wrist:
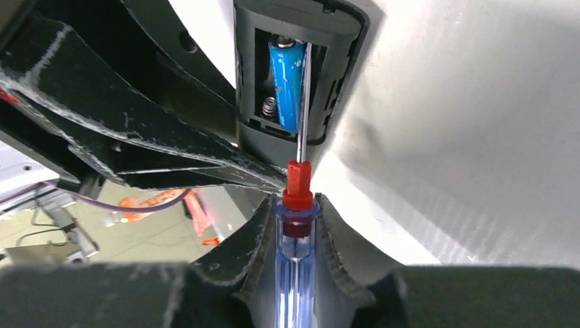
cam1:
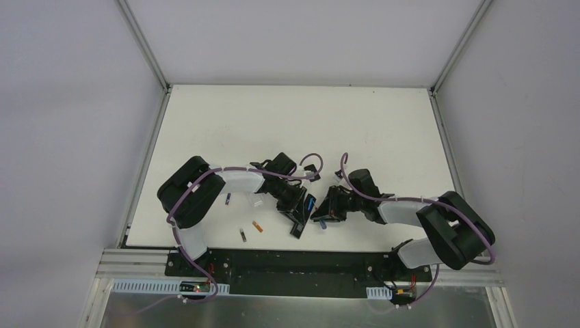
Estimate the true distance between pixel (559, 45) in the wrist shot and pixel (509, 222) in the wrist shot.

Roughly 4.8 centimetres

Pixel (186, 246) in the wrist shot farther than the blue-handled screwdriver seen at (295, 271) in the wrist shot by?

Roughly 280.0 centimetres

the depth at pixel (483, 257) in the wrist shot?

Roughly 10.5 centimetres

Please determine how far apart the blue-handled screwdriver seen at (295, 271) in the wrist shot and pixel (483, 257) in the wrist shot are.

Roughly 6.0 centimetres

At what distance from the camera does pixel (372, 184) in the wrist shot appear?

Roughly 14.3 centimetres

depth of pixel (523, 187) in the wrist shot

Roughly 8.2 centimetres

